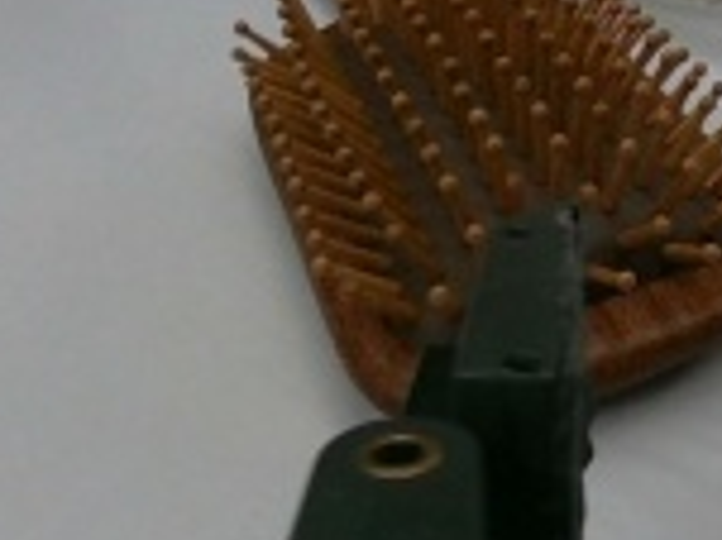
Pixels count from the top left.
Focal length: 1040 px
i need the depth for the spot at (404, 293)
Measure in mm. Digits only.
172
i need the depth for the spot at (427, 212)
Measure in mm. Digits only.
185
i need the depth for the spot at (40, 241)
Measure in mm. Digits only.
235
i need the depth for the spot at (475, 150)
Measure in mm. Digits only.
191
i need the depth for the spot at (179, 97)
Measure in mm. Digits only.
271
i need the depth for the spot at (504, 93)
Measure in mm. Digits only.
200
the depth at the spot at (107, 274), in mm? Digits only.
222
